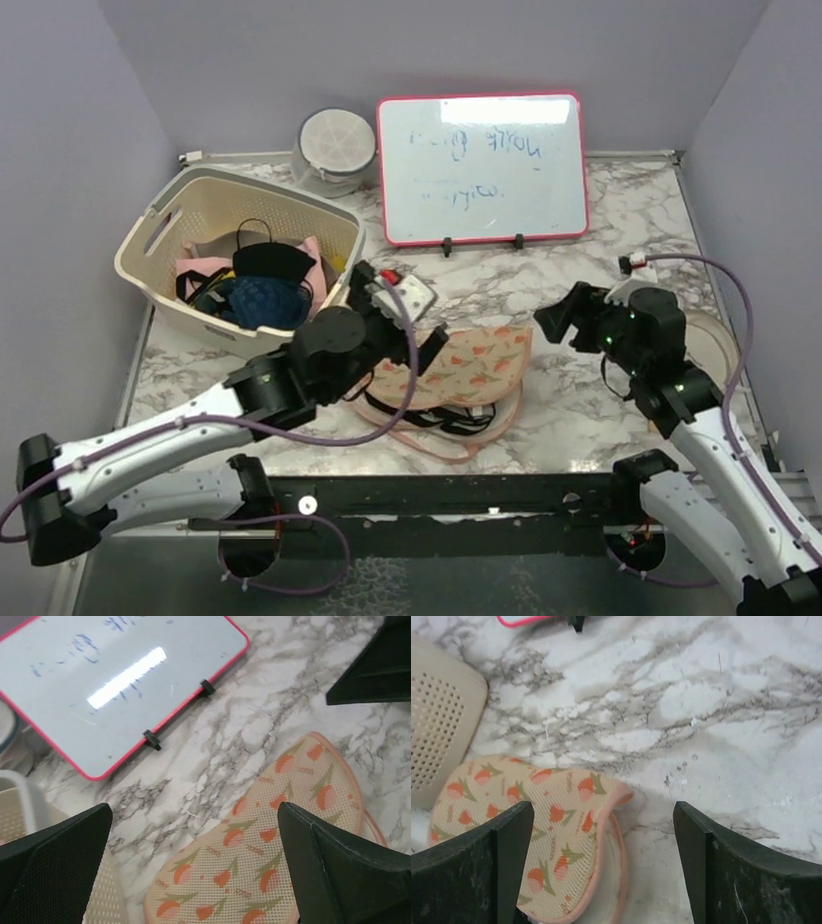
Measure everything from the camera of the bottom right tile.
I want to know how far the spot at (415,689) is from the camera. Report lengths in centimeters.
It's about 36.3 cm away.
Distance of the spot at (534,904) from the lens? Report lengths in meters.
0.260 m.
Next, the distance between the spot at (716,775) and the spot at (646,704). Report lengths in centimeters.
It comes to 11.1 cm.
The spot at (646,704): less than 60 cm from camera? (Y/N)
Y
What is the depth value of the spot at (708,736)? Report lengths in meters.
Somewhere near 0.291 m.
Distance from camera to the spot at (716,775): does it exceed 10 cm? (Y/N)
Y
